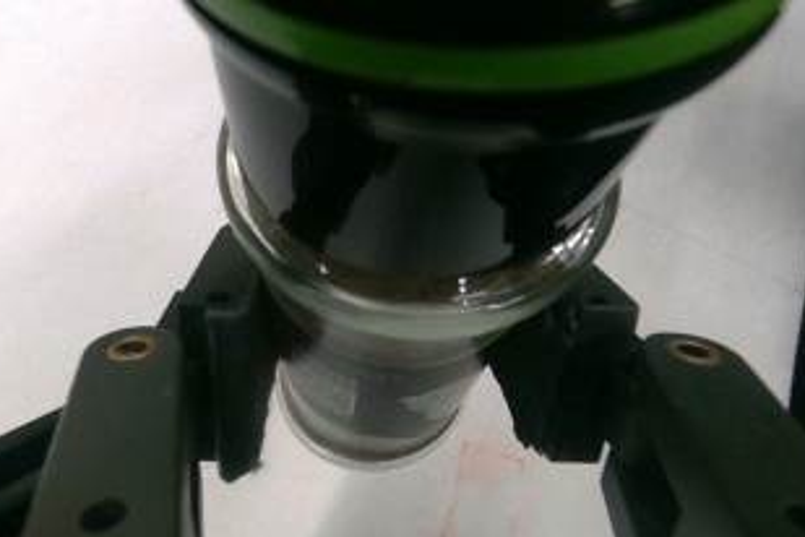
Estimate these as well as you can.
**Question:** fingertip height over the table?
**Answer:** The drop is 11.4 cm.

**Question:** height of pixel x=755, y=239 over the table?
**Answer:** Its height is 0.0 cm.

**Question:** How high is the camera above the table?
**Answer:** The camera is at 20.6 cm.

